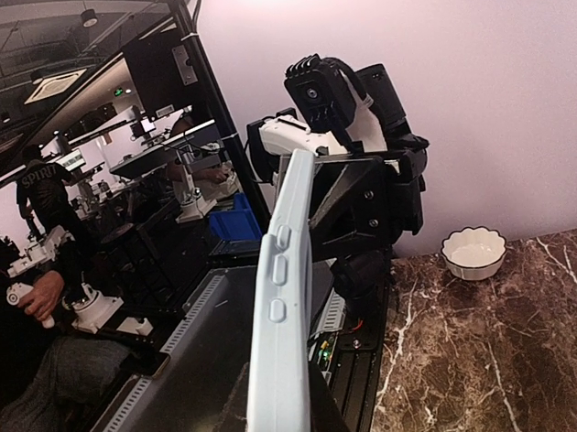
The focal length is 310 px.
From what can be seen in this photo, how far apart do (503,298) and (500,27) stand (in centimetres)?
50.9

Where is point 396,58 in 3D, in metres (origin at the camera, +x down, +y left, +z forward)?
(-0.303, -0.209, 0.528)

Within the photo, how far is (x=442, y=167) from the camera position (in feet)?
1.977

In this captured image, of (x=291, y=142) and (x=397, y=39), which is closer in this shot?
(x=291, y=142)

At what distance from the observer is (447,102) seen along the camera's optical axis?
21.22 inches

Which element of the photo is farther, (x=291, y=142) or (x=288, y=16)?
(x=288, y=16)

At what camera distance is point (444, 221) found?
652 mm

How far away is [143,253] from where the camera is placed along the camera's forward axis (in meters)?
2.697

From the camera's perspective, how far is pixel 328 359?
503 mm

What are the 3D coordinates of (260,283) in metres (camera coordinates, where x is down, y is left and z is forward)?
(0.017, 0.007, 0.077)

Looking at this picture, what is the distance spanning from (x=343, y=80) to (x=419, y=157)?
130 millimetres

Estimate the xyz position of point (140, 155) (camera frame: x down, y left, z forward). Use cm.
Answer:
(-17.5, 42.3, 82.0)

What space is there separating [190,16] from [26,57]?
151.74 inches

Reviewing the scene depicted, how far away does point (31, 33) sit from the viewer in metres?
2.246

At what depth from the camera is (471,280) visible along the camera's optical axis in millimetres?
534

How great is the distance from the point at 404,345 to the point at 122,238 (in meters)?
2.326

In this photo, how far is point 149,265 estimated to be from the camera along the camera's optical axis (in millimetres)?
2714

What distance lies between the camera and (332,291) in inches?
26.08

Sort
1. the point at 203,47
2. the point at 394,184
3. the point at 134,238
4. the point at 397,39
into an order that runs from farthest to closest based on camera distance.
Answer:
the point at 134,238 → the point at 203,47 → the point at 397,39 → the point at 394,184

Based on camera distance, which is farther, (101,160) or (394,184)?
(101,160)

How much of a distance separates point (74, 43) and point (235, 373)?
450.9 centimetres

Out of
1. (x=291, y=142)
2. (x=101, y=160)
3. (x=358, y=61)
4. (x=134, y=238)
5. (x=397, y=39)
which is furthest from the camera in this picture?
(x=101, y=160)

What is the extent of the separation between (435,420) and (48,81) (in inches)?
194.31
